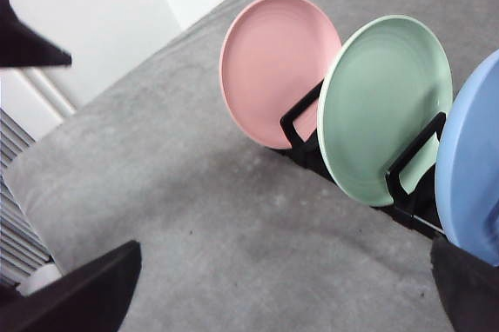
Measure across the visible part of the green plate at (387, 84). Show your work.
Real span ≈ 19.0 cm
Edge pixels: (334, 179), (426, 28)
Apparent span = √((426 − 334)² + (179 − 28)²) = 177 px
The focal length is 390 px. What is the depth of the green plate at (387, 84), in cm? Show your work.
Distance from the camera = focal length × real span ÷ apparent span = 390 × 19.0 ÷ 177 = 41.9 cm
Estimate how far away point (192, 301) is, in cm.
45.7
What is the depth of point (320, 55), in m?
0.566
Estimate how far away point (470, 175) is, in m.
0.349
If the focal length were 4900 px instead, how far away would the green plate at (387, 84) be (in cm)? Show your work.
Distance from the camera = focal length × real span ÷ apparent span = 4900 × 19.0 ÷ 177 = 526.0 cm
